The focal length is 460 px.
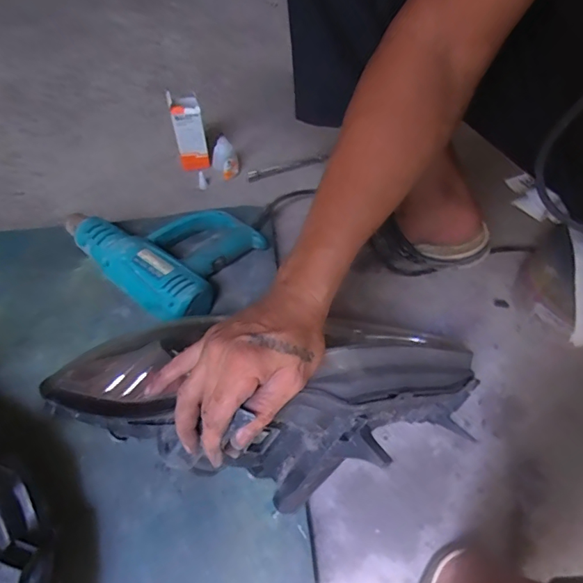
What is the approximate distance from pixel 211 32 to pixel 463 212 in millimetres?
758

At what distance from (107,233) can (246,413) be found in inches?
15.97

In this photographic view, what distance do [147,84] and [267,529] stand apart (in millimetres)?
820

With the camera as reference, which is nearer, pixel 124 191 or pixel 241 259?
pixel 241 259

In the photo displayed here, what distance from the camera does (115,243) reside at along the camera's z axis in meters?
0.604

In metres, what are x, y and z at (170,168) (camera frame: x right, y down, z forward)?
(-0.218, -0.220, 0.828)

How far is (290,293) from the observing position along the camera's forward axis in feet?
1.195

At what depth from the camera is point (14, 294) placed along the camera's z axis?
62.9 centimetres

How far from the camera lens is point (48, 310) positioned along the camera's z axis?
626mm

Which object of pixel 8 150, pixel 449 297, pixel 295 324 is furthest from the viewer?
pixel 8 150

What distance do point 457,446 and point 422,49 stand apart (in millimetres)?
468

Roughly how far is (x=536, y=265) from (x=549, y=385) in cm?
16.8

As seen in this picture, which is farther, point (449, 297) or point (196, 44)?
point (196, 44)

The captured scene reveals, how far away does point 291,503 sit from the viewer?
43.4 cm

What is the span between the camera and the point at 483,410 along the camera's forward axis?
617 mm

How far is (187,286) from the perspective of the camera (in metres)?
0.575

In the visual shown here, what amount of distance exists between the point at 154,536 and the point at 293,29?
22.82 inches

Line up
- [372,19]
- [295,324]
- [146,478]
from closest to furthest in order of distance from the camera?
[295,324], [372,19], [146,478]

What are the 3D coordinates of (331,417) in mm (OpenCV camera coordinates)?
(34, 106, 392)

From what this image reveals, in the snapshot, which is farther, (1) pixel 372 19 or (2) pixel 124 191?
(2) pixel 124 191

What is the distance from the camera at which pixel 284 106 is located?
0.897 metres

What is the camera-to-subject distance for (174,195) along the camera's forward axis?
2.566ft

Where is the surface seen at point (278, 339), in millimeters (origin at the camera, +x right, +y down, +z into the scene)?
(-9, 34, 332)
